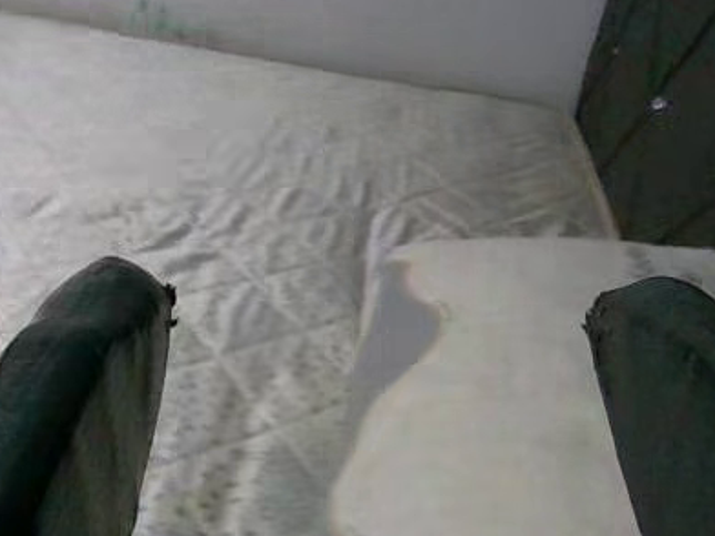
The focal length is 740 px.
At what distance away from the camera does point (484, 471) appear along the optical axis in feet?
1.347

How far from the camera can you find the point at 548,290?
1.841 ft

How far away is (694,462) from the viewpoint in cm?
7.9

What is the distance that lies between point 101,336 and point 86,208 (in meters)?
0.854

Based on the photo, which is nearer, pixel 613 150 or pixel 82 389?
pixel 82 389

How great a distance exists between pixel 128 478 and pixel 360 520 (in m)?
0.364

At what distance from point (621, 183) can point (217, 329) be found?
606mm

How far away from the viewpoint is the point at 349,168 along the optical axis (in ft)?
3.499

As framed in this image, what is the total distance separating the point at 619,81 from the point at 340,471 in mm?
862

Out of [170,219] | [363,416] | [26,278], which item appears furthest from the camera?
[170,219]

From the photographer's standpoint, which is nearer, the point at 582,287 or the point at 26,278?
the point at 582,287

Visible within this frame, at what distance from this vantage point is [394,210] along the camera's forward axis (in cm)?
98.1

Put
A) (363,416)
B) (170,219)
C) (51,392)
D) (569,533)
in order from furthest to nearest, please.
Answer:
(170,219)
(363,416)
(569,533)
(51,392)

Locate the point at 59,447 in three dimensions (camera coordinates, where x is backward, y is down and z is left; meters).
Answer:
(-0.063, 0.015, 0.026)

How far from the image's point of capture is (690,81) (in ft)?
2.808

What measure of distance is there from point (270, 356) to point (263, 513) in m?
0.179

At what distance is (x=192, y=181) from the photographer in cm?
96.9

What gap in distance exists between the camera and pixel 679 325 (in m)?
0.086

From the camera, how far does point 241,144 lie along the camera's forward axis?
3.546ft

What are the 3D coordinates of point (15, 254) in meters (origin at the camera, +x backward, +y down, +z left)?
(-0.775, -0.015, 0.364)

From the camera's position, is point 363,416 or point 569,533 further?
point 363,416

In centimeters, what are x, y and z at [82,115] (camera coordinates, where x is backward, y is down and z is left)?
(-108.9, -22.8, 40.9)

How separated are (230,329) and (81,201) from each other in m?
0.296
